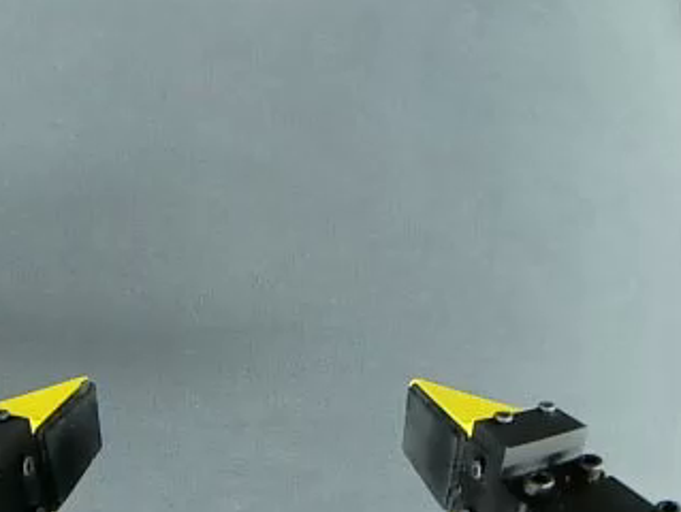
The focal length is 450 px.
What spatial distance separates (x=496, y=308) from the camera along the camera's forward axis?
0.936ft

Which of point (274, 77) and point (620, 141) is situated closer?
point (274, 77)

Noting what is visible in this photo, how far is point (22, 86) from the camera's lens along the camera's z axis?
200 millimetres

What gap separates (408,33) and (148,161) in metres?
0.190

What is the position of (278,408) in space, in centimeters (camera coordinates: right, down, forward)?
(-3.2, 8.5, 23.9)

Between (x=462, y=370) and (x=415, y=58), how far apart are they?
0.662 feet

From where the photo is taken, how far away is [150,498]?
21.4cm

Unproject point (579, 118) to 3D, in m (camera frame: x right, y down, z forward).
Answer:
(0.203, -0.107, 0.325)

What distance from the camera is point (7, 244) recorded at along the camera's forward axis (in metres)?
0.196

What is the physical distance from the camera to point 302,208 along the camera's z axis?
24.8 cm

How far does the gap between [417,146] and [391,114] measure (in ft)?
0.082

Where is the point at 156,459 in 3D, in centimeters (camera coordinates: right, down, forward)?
(-9.6, 11.5, 21.7)

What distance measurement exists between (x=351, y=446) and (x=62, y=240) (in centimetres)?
20.1

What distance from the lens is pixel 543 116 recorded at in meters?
0.310

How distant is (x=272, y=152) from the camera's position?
0.802 ft

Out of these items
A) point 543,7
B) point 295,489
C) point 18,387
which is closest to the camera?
point 18,387

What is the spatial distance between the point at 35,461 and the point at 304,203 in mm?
199

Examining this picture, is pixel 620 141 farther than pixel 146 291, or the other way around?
pixel 620 141

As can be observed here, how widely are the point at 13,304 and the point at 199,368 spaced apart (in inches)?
4.32

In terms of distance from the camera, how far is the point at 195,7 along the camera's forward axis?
0.234 metres

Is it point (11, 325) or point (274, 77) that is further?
point (274, 77)

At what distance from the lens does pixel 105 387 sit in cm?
21.1

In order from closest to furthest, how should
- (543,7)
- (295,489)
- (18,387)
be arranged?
(18,387), (295,489), (543,7)
